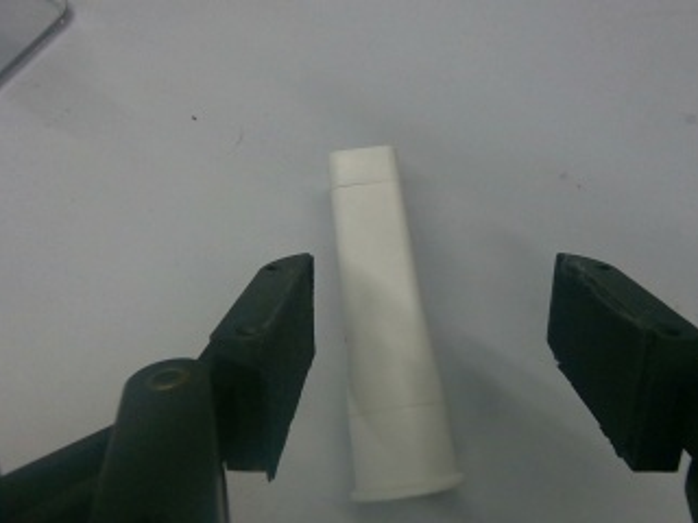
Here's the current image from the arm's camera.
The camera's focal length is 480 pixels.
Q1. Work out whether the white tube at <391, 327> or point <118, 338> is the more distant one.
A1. Point <118, 338>.

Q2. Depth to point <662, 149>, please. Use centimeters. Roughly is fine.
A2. ~15 centimetres.

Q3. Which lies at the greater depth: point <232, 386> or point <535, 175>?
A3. Point <535, 175>.

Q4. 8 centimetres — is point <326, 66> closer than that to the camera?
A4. No.

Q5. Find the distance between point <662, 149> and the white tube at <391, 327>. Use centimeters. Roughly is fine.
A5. ~11 centimetres.

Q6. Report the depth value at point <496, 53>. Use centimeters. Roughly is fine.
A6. ~16 centimetres.

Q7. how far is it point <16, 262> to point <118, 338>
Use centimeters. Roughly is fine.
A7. ~4 centimetres.

